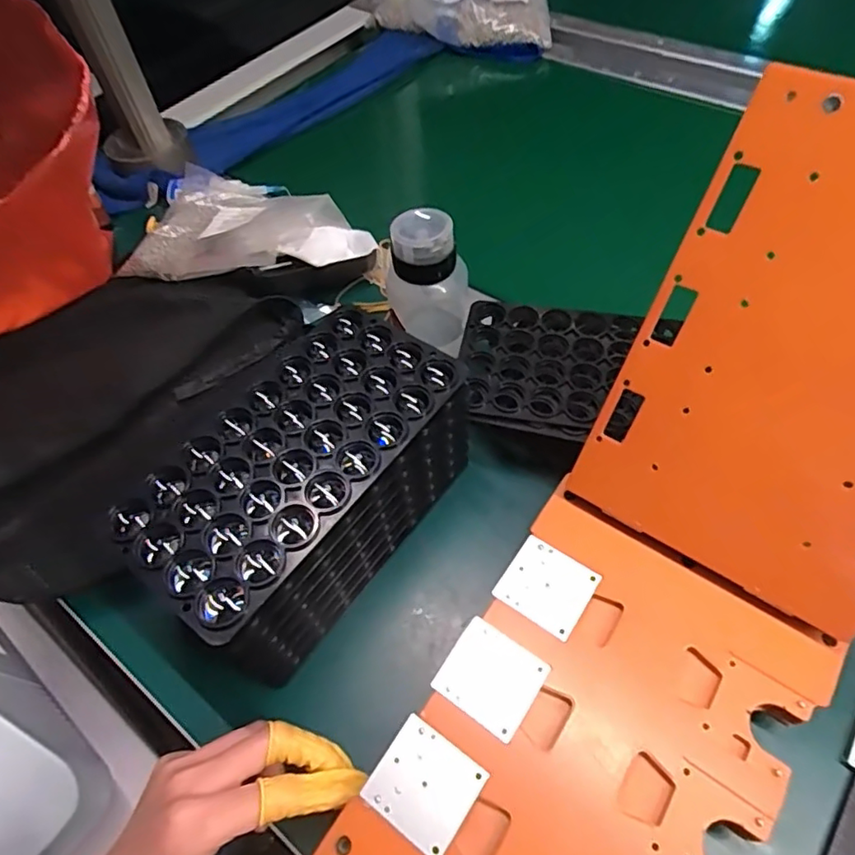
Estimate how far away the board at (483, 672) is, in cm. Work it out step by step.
Endpoints: (451, 650), (531, 705)
Real size ≈ 5.2 cm
Size in the image = √((531 − 451)² + (705 − 650)²) = 97 px
Focal length ≈ 580 px
Distance from the camera = focal length × real size ÷ size in the image = 580 × 5.2 ÷ 97 = 31.1 cm
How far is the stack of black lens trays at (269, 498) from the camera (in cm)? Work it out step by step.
Endpoints: (179, 619), (446, 355)
Real size ≈ 22.9 cm
Size in the image = √((446 − 179)² + (619 − 355)²) = 375 px
Distance from the camera = focal length × real size ÷ size in the image = 580 × 22.9 ÷ 375 = 35.4 cm
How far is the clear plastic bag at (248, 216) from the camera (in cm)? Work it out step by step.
Endpoints: (118, 270), (377, 245)
Real size ≈ 24.6 cm
Size in the image = √((377 − 118)² + (270 − 245)²) = 260 px
Distance from the camera = focal length × real size ÷ size in the image = 580 × 24.6 ÷ 260 = 54.9 cm
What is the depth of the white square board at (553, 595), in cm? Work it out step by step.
Endpoints: (509, 565), (583, 611)
Real size ≈ 5.0 cm
Size in the image = √((583 − 509)² + (611 − 565)²) = 87 px
Distance from the camera = focal length × real size ÷ size in the image = 580 × 5.0 ÷ 87 = 33.3 cm
